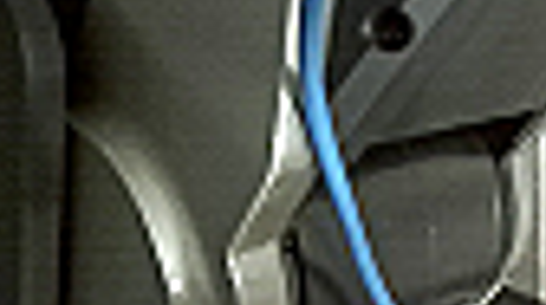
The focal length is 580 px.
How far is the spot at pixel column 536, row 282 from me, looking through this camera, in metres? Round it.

1.79 metres

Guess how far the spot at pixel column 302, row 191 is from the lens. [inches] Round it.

5 inches

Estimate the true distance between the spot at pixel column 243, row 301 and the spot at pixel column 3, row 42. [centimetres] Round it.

8 centimetres

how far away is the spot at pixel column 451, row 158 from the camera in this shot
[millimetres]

199 millimetres

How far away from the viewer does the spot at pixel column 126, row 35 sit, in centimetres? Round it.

14 centimetres

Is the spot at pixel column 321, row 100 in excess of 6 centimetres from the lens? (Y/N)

Y

